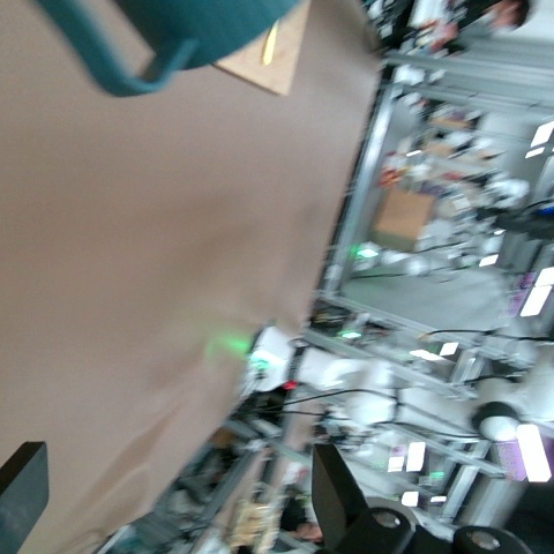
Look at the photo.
Distance from the claw tips to the dark teal cup located at <191, 34> is estimated at 15.2 cm.
